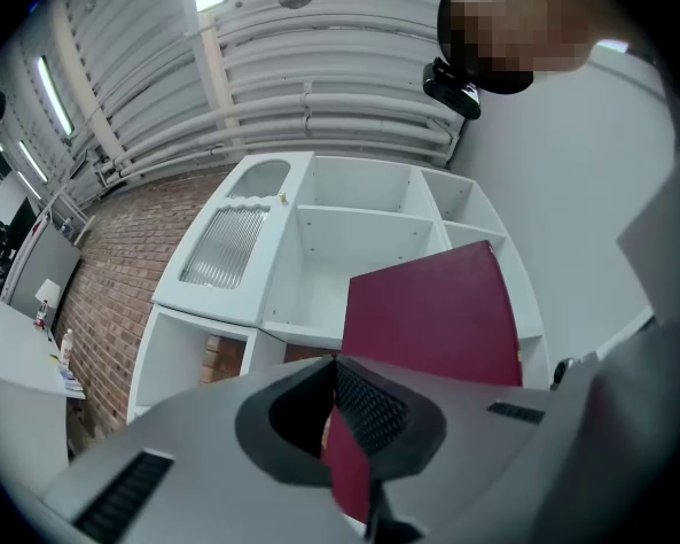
[request] From the camera's point of view, is the point at 296,196 more than 30cm away?
1: No
2: Yes
[reply] 2
[request] camera to the point at 451,141 distance pls
1: 92.5cm
2: 65.6cm
[reply] 1
[request] What's the range from the camera to the point at 341,144?
1: 159.2cm
2: 71.8cm
3: 106.9cm
[reply] 3
[request] Which is further off, the point at 404,148 or the point at 323,230?
1: the point at 404,148
2: the point at 323,230
[reply] 1
